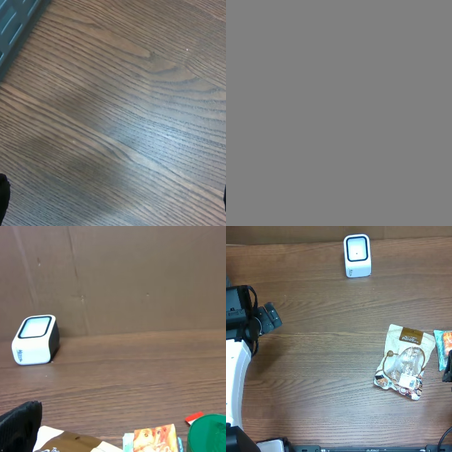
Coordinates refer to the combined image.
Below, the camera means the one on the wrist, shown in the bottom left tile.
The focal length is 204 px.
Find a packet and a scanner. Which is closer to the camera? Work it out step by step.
Packet: at (154, 438), depth ≈ 23.2 cm
Scanner: at (35, 339), depth ≈ 48.5 cm
Depths: 23.2 < 48.5
Closer: packet
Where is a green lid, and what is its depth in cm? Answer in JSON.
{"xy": [213, 430], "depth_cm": 19.9}
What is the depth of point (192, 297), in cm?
59.3
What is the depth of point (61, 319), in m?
0.63
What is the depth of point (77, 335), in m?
0.65
